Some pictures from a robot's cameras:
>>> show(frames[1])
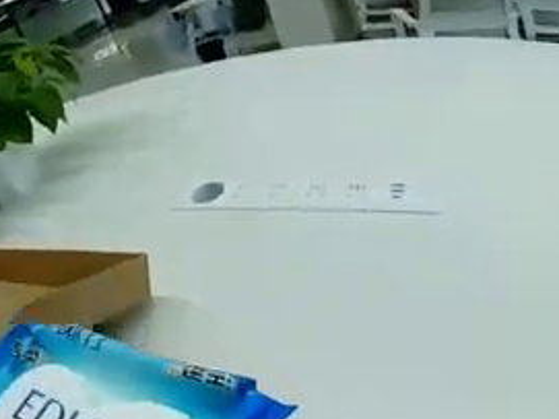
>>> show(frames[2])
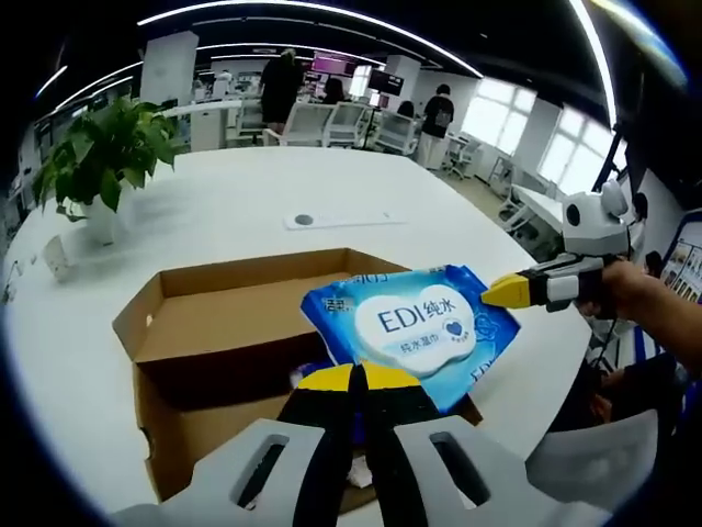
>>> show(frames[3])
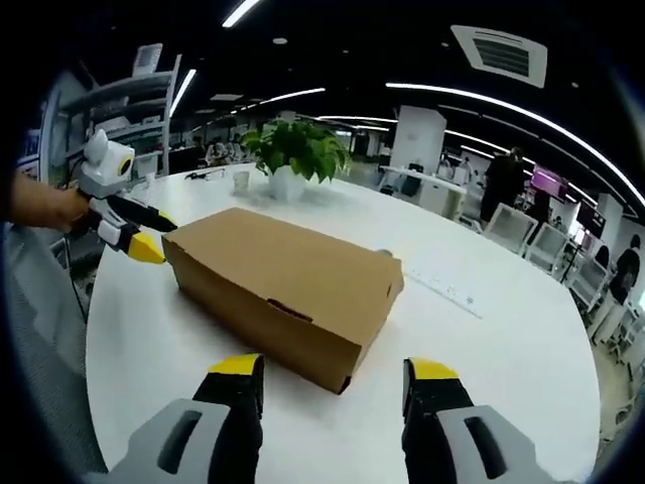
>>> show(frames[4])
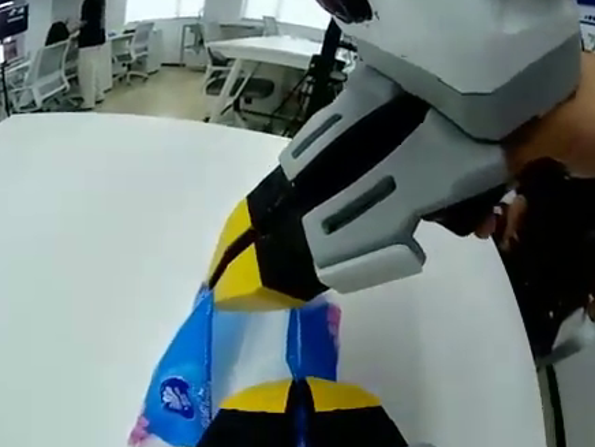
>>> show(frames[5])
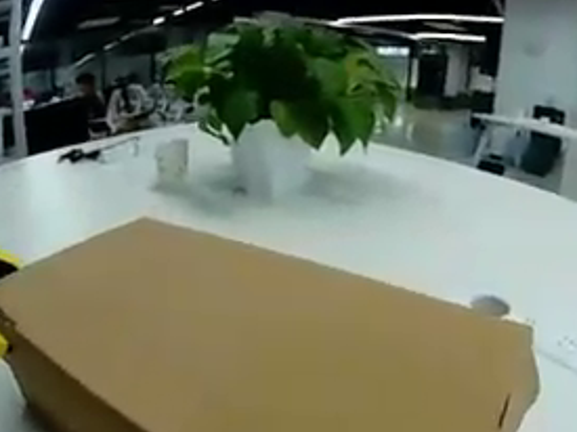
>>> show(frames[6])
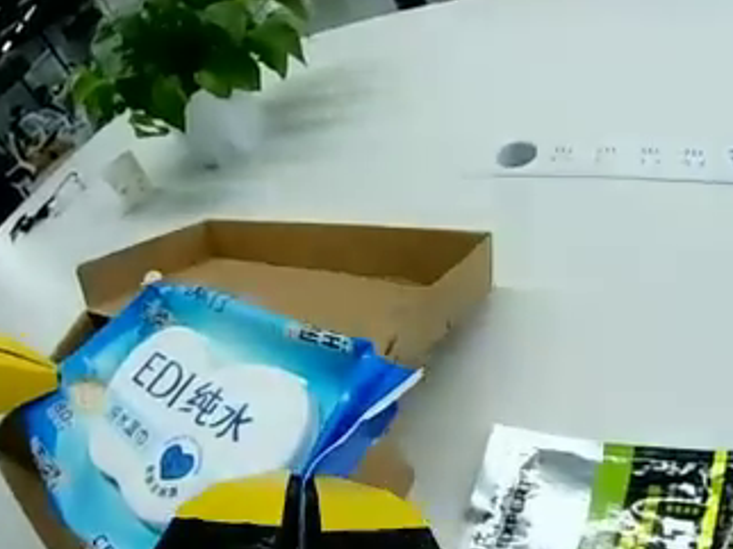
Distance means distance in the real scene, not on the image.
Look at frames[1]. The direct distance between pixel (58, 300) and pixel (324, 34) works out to 303 cm.
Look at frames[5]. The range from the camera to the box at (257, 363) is 16 cm.
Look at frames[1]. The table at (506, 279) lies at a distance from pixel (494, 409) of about 11 cm.
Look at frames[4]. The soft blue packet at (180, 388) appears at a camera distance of 10 cm.
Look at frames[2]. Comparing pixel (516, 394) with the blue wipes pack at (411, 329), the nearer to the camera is the blue wipes pack at (411, 329).
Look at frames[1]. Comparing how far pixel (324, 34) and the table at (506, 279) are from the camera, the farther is pixel (324, 34).
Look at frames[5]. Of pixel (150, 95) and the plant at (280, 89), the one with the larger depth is pixel (150, 95).
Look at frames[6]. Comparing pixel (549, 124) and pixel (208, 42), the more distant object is pixel (208, 42).
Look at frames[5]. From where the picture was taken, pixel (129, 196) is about 78 cm away.
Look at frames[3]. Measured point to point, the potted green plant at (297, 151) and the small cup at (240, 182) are 28 cm apart.
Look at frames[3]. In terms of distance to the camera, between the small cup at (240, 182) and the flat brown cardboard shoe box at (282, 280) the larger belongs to the small cup.
